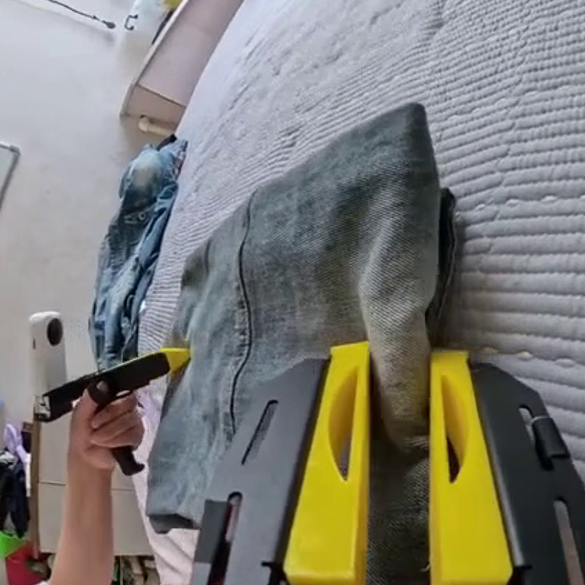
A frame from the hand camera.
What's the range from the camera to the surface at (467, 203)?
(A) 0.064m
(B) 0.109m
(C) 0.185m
C
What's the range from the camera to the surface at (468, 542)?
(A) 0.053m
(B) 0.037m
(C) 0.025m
A
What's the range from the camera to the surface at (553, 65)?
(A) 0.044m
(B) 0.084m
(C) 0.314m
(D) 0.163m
D
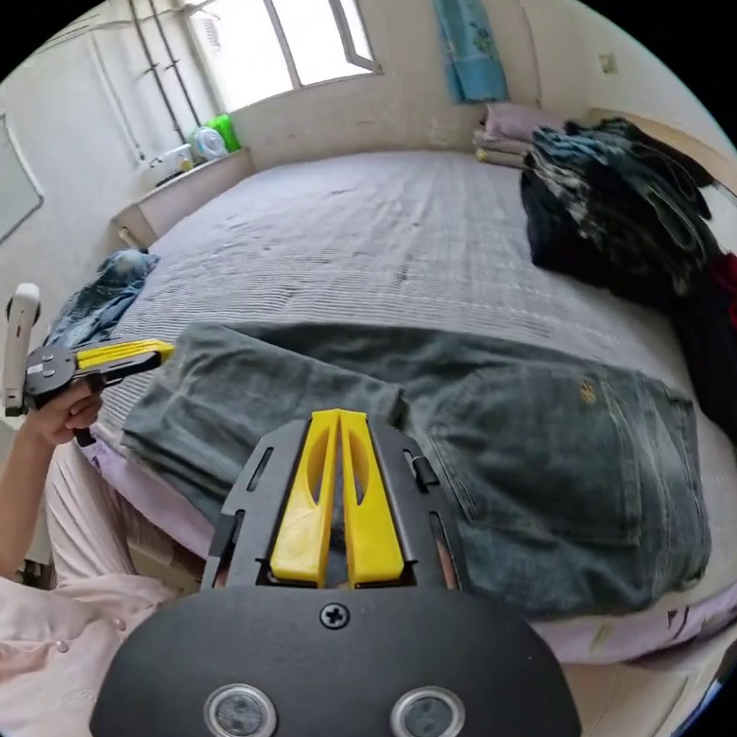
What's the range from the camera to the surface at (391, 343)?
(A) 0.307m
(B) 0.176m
A
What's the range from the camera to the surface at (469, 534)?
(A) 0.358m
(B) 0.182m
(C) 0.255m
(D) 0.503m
B
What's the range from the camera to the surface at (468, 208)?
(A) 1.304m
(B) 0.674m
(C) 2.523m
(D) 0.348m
B
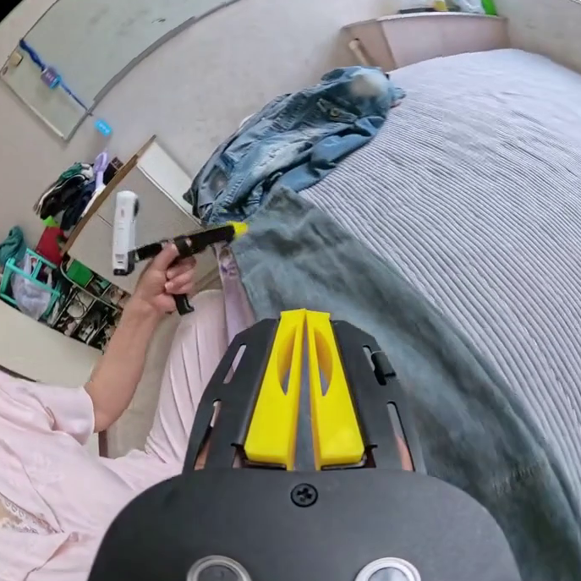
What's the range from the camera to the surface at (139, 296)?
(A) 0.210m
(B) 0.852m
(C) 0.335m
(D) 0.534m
C
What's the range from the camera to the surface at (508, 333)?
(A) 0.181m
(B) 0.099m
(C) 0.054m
A
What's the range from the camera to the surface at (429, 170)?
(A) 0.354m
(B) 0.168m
A
